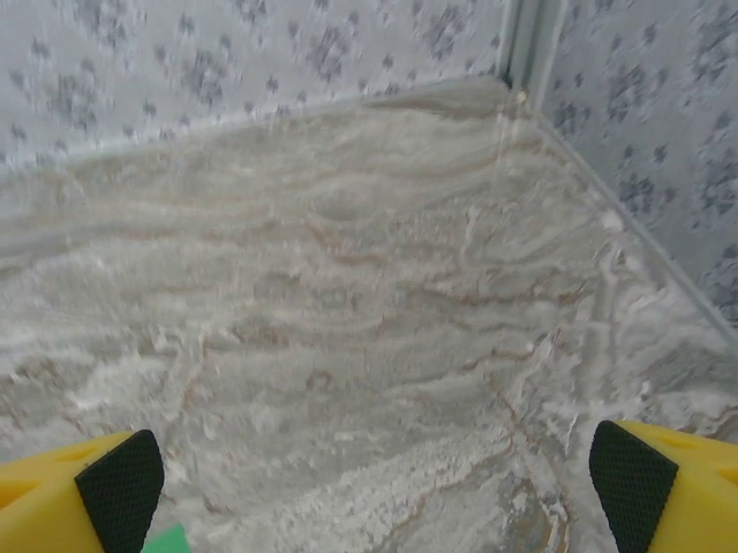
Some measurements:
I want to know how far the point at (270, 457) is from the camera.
23.4 centimeters.
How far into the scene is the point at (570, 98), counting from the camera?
42.6 centimeters.
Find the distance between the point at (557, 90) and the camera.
44.1 centimeters.
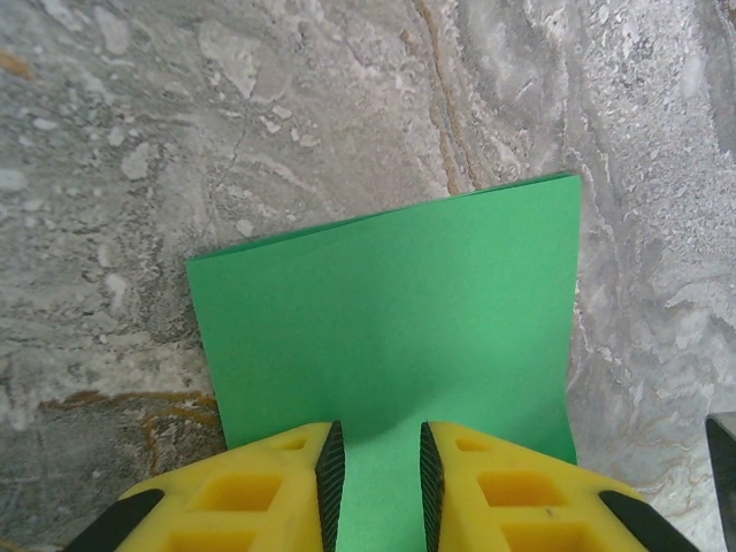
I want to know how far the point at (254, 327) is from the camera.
7.8 centimeters.
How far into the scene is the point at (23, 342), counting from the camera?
6.2 centimeters.
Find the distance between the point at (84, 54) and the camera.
5.9 centimeters.
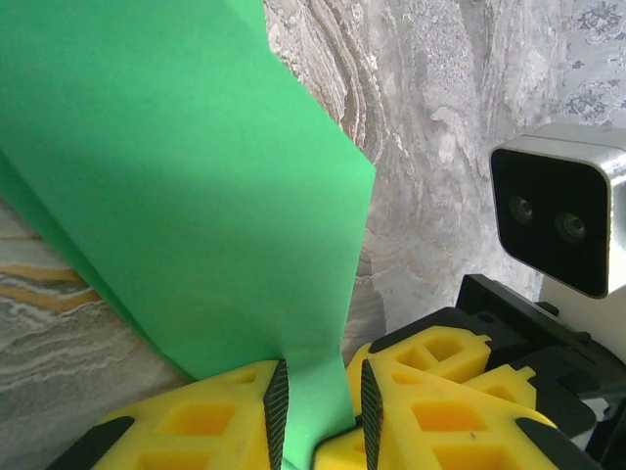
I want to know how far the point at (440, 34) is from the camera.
16.6 centimeters.
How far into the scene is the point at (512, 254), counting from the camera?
13.6 centimeters.
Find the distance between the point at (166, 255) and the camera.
6.5 centimeters.
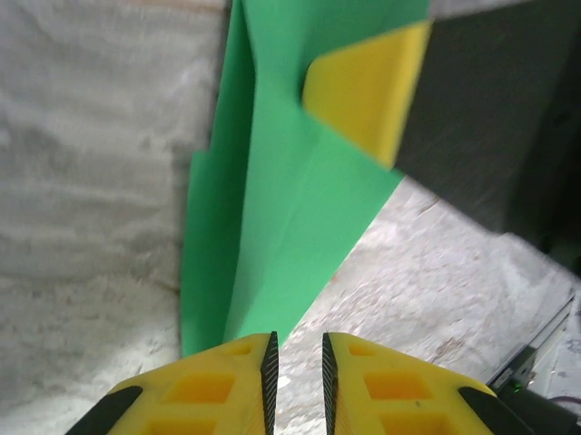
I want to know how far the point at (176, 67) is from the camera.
8.8 centimeters.
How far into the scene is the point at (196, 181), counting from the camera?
9.8 centimeters.
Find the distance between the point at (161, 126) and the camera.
8.9 centimeters.
